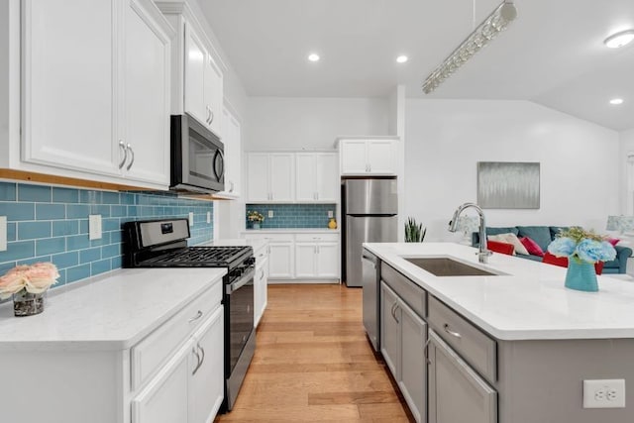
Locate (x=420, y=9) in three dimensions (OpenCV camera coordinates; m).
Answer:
(1.03, -2.00, 3.06)

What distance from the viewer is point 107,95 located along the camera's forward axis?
1194 millimetres

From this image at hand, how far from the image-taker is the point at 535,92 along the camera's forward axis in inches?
202

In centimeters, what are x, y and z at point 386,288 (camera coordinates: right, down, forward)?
(50, 55, 220)

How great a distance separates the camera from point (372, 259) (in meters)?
2.61

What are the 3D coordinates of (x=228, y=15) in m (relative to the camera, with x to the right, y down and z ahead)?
(-0.90, -2.00, 3.15)

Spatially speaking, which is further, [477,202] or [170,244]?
[477,202]

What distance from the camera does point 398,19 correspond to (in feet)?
10.6

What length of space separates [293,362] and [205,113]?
1947 millimetres

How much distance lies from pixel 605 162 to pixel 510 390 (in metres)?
6.85

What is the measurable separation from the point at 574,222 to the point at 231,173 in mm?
6116

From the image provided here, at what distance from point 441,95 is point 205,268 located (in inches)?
200

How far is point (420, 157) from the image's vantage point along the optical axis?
5.48 meters

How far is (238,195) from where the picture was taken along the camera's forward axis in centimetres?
317

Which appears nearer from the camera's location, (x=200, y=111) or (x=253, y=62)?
(x=200, y=111)

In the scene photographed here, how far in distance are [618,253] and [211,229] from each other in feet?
16.8

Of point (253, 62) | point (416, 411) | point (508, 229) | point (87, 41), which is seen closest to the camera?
point (87, 41)

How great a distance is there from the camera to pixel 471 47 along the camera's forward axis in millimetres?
2348

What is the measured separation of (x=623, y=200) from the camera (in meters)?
5.56

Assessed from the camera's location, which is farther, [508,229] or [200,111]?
[508,229]

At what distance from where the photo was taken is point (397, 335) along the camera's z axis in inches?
75.4

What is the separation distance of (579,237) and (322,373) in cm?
177

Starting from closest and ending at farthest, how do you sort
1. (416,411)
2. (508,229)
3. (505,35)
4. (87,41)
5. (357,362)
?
(87,41) < (416,411) < (357,362) < (505,35) < (508,229)
